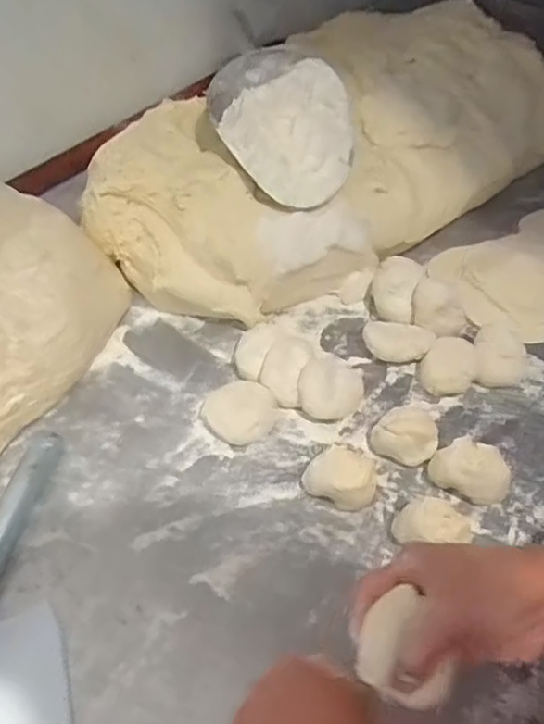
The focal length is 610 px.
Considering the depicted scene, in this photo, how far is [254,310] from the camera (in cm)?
63.2

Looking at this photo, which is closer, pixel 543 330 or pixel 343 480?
pixel 343 480

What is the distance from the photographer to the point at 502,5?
41.27 inches

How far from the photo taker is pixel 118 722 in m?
0.439

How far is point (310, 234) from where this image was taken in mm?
619

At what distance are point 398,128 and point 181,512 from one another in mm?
479

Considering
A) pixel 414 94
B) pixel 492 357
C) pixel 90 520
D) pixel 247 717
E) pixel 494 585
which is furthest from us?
pixel 414 94

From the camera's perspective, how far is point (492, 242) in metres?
0.734

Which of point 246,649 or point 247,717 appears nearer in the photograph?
point 247,717

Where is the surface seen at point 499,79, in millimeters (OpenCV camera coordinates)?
(289, -360, 765)

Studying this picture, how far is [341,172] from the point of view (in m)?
0.616

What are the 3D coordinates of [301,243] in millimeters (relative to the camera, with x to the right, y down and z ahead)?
(30, -121, 620)

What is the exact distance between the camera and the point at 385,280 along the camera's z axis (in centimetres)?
63.4

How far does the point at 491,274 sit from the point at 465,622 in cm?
45.0

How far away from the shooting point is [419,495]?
547 millimetres

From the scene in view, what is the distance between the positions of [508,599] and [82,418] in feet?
1.315

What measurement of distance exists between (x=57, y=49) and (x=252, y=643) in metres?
0.673

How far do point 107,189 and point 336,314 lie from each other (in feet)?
0.913

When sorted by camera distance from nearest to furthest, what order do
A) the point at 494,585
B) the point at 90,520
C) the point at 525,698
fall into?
the point at 494,585 → the point at 525,698 → the point at 90,520

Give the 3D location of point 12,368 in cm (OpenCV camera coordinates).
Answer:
(-23.2, 0.6, 55.6)

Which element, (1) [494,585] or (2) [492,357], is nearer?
(1) [494,585]

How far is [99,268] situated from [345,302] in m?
0.265

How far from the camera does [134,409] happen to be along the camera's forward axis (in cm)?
59.5
